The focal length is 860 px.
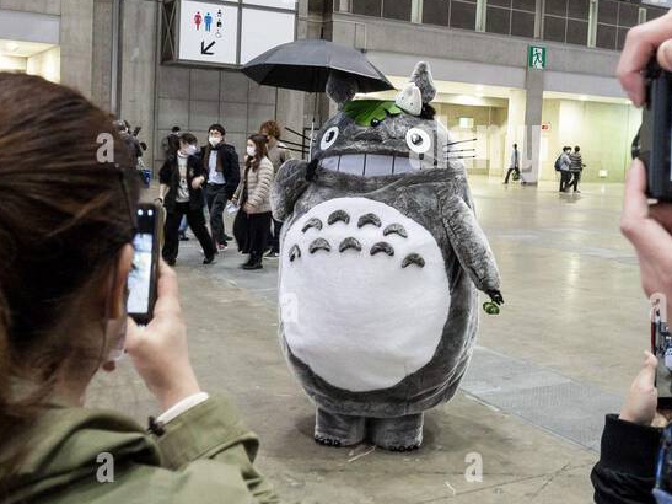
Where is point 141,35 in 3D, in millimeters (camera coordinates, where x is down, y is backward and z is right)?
(-4611, -18894, -4007)

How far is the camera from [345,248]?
3862 millimetres

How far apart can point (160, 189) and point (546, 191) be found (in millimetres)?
13092

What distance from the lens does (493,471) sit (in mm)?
3821

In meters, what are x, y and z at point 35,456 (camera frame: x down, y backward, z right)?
(0.22, -1.00, -0.31)

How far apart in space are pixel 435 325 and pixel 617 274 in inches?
229

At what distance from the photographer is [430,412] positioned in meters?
4.64

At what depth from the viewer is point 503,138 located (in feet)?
91.8

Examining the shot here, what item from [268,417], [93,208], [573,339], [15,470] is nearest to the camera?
[15,470]

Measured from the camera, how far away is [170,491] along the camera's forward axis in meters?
1.02

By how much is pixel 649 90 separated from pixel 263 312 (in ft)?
19.9

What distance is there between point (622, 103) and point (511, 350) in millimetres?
25197

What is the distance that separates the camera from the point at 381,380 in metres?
3.92

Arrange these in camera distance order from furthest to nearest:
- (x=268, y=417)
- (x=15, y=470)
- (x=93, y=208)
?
(x=268, y=417)
(x=93, y=208)
(x=15, y=470)

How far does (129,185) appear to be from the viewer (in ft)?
4.19

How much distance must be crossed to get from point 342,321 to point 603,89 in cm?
2293

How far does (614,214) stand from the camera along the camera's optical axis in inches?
659

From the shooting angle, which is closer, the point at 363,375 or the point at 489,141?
the point at 363,375

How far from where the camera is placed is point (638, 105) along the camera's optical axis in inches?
51.5

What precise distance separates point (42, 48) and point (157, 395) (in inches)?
756

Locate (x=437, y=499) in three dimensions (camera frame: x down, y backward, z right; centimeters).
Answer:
(101, -354, 43)

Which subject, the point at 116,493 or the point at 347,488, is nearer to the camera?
the point at 116,493

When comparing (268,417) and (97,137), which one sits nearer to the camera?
(97,137)
